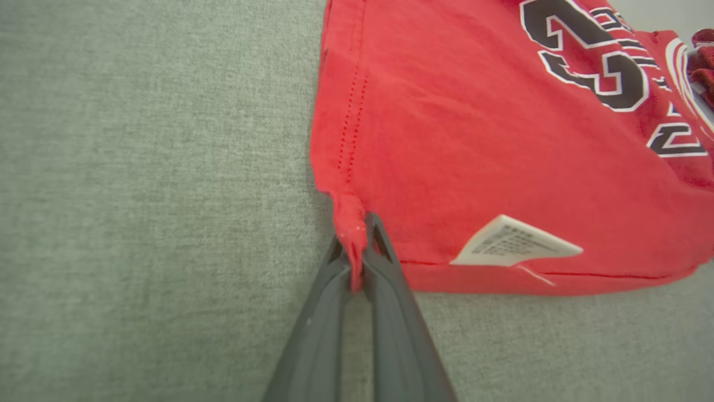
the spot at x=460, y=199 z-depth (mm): 114
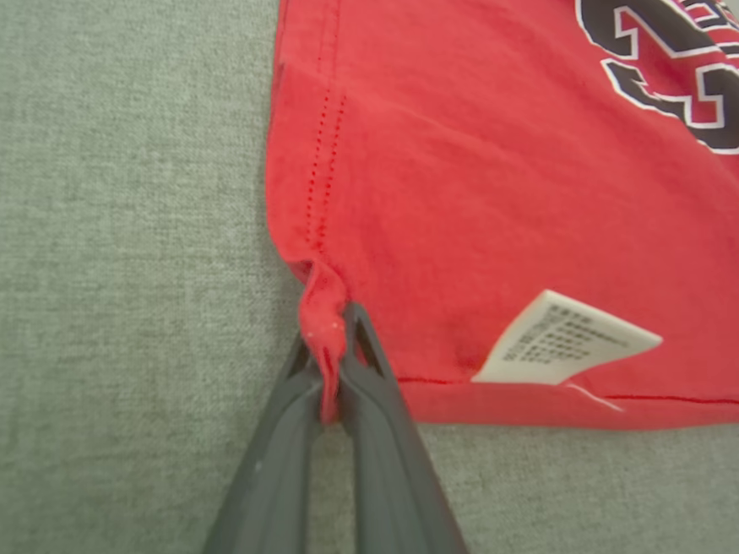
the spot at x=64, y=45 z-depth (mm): 98
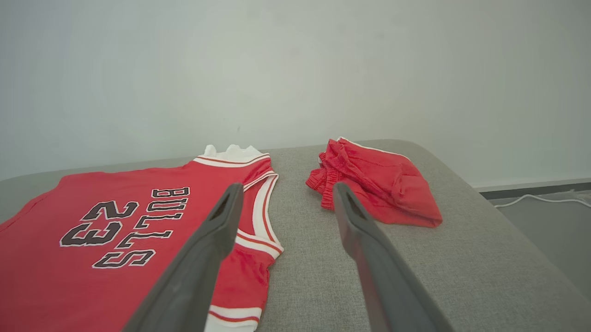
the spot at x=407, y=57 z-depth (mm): 549
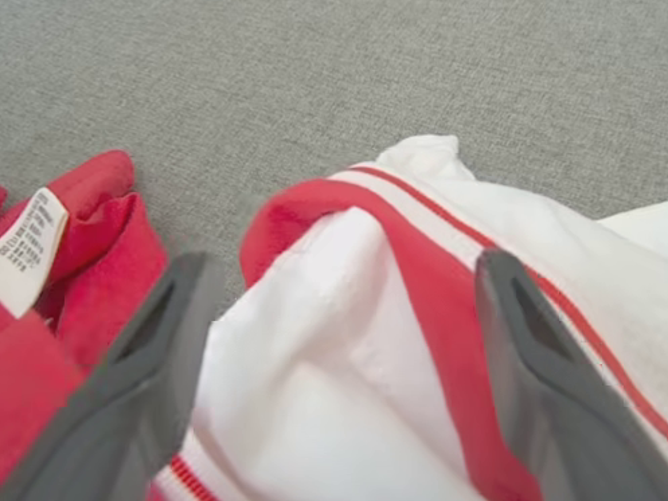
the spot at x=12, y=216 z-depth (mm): 222
